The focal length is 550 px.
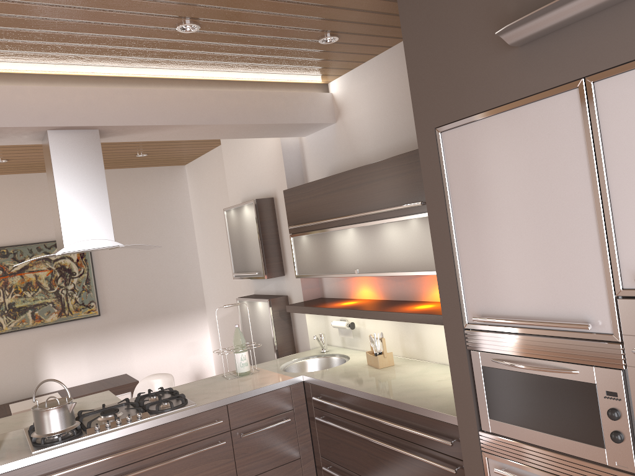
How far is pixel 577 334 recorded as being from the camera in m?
1.68

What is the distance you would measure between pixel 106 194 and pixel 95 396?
1.95 metres

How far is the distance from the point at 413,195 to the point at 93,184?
64.7 inches

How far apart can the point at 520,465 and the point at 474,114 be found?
1238 mm

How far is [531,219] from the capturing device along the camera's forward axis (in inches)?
70.0

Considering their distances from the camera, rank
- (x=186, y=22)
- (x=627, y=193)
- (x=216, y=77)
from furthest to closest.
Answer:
(x=216, y=77)
(x=186, y=22)
(x=627, y=193)

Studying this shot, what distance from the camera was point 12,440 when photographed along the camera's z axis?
2774mm

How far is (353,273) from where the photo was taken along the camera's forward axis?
312 cm

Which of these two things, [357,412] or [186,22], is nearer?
[186,22]

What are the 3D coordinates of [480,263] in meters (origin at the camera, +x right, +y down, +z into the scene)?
(0.59, 0.09, 1.98)

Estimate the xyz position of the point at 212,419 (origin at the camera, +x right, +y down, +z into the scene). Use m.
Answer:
(-0.56, 0.98, 2.95)

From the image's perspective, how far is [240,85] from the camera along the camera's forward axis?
3.30 metres

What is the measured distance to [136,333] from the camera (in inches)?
224

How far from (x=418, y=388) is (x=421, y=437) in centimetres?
29

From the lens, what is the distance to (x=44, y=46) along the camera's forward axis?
2407 mm

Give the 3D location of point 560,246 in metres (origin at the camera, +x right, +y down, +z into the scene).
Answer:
(0.75, 0.03, 1.70)

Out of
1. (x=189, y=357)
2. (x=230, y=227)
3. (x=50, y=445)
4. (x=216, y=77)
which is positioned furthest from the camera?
(x=189, y=357)

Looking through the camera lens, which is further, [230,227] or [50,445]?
[230,227]

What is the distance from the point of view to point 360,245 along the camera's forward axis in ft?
9.99

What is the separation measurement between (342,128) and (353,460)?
2.00 m

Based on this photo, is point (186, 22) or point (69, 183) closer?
point (186, 22)

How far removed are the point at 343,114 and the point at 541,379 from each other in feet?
7.25

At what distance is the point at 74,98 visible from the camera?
9.10 feet
